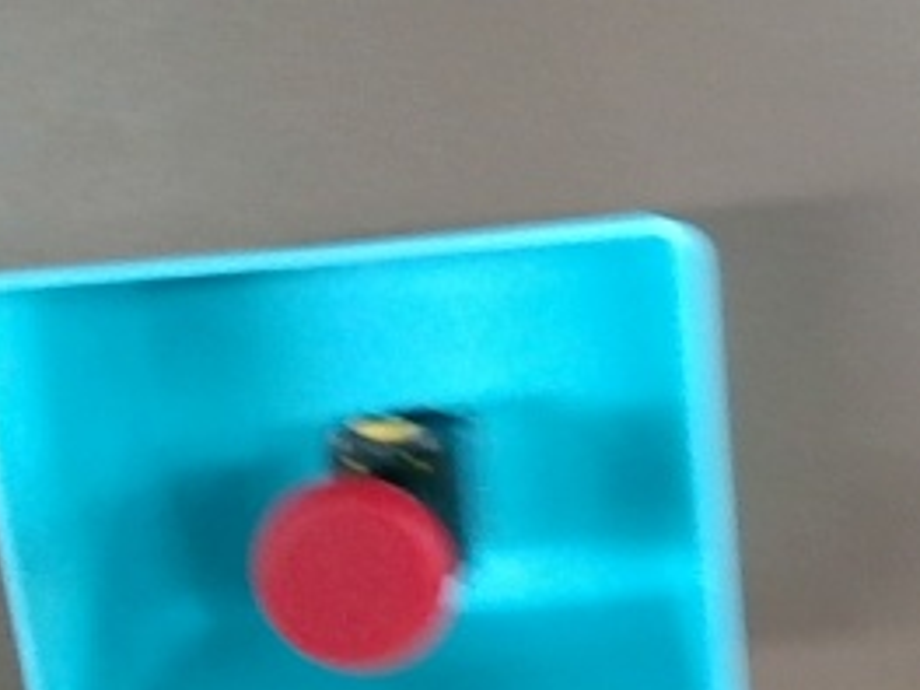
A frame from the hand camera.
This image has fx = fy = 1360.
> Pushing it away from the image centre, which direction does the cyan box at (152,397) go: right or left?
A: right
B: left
B
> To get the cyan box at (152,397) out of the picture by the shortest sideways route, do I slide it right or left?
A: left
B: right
A
